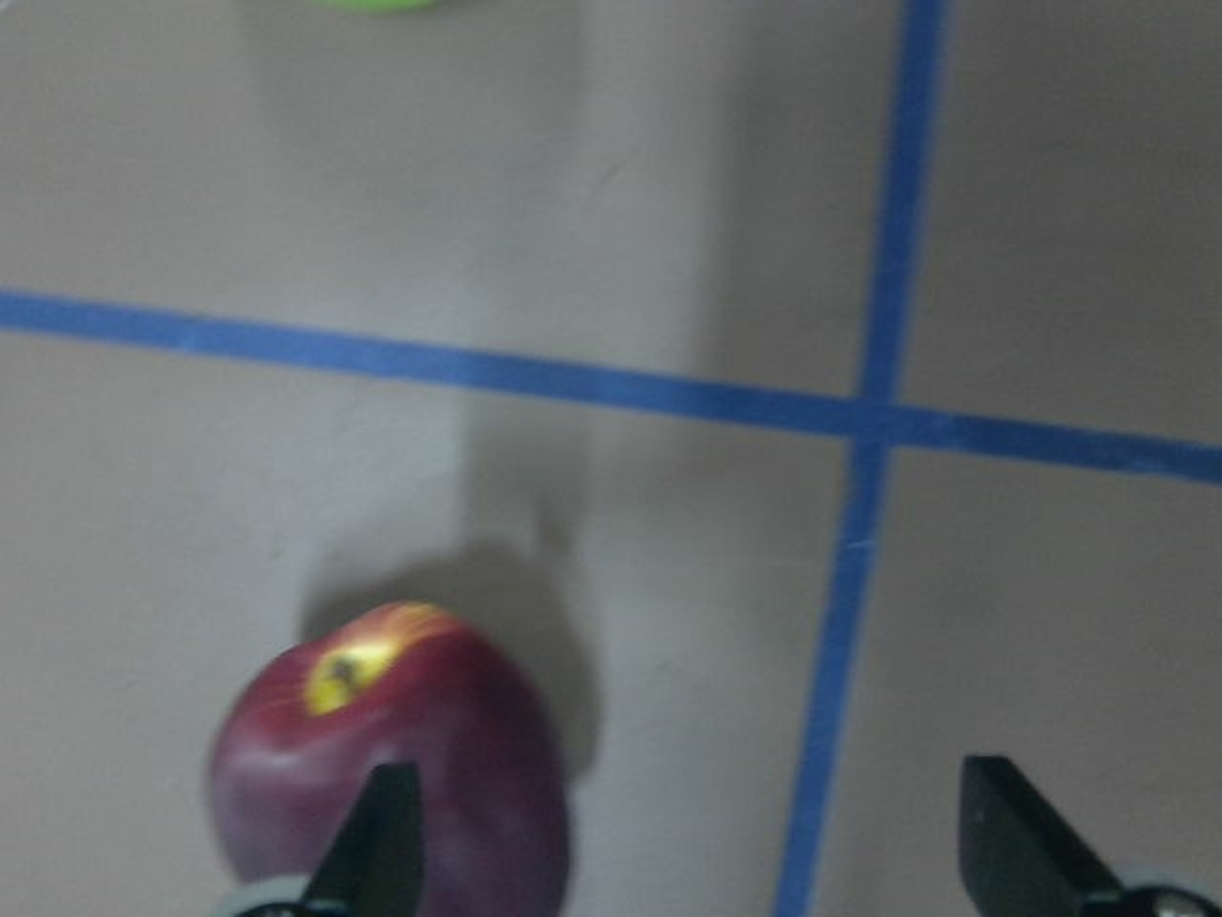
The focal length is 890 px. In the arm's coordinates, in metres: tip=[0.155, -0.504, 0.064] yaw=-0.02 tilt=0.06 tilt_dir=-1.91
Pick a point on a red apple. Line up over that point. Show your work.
Red apple: at (405, 686)
Spot straight below the gripper: (671, 635)
Offset right in the image ≈ -0.057 m
Offset up in the image ≈ 0.008 m (measured in the arm's xy plane; from this camera angle, the point appears below the landing spot)
Image right, in the arm's axes = (cos(yaw), sin(yaw)) = (cos(-0.02), sin(-0.02)) = (1.000, -0.020)
Image up, in the arm's axes = (-sin(yaw), cos(yaw)) = (0.020, 1.000)
Move = offset right × image right + offset up × image up = -0.057 × (1.000, -0.020) + 0.008 × (0.020, 1.000) = (-0.057, 0.009) m
Goal = tip + move = (0.155, -0.504) + (-0.057, 0.009) = (0.098, -0.495) m
Length of the move = √((-0.057)² + 0.009²) = 0.058 m
Lined up already (within 0.02 m)? 0.058 ≥ 0.02, so no
